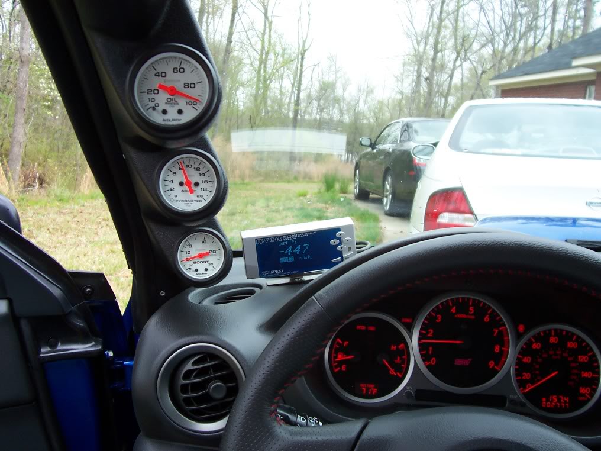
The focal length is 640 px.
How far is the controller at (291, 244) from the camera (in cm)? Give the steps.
Edge pixels: (243, 257), (355, 243)
True size ≈ 12.5 cm
Size in the image = √((355 - 243)² + (257 - 243)²) = 113 px
Depth = focal length · true size / size in the image = 640 · 12.5 / 113 = 70.8 cm
